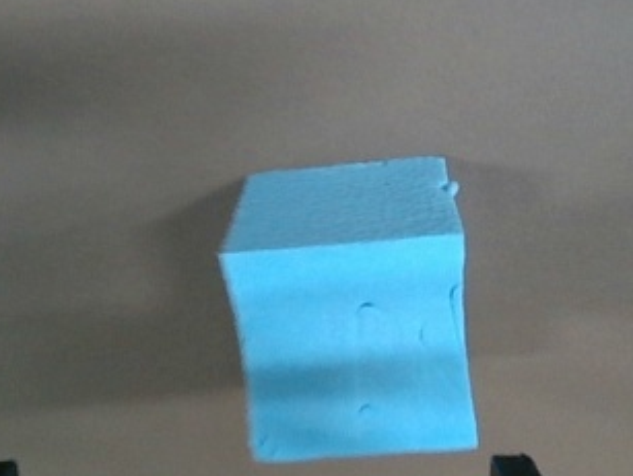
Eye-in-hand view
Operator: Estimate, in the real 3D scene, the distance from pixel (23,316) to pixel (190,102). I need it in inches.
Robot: roughly 3.7 inches
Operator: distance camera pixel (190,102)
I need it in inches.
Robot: roughly 8.9 inches
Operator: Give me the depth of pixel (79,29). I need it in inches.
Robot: roughly 8.7 inches
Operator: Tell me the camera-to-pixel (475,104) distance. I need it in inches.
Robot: roughly 8.8 inches
